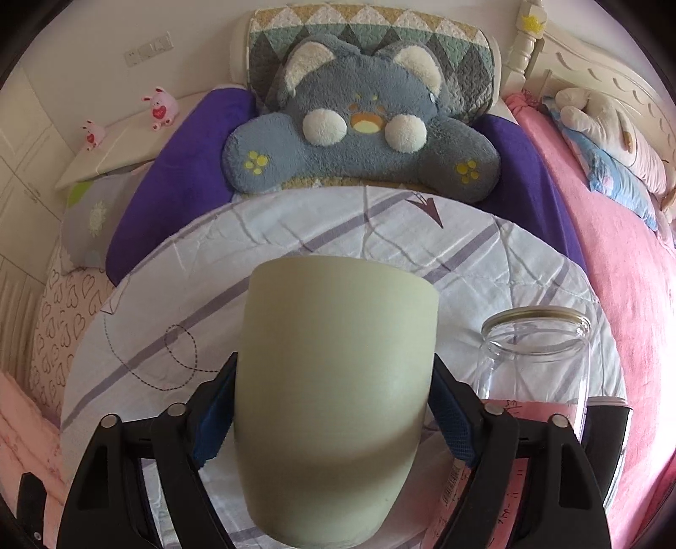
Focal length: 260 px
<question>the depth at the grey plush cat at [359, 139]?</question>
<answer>0.50 m</answer>
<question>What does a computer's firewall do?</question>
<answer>Filters network traffic to block threats.</answer>
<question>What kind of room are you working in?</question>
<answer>You are in a bedroom, with a pink-covered bed off to the right.</answer>
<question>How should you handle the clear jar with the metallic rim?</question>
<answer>Grip it gently and keep it upright.</answer>
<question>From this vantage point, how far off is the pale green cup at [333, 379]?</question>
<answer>0.07 m</answer>
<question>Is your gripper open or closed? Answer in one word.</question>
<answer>Open</answer>
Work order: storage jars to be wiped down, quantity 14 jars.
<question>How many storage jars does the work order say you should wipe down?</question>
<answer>14 jars</answer>
